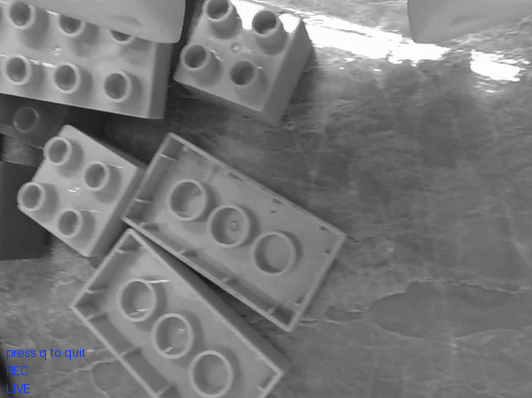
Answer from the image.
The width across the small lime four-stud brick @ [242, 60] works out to 3.6 cm.
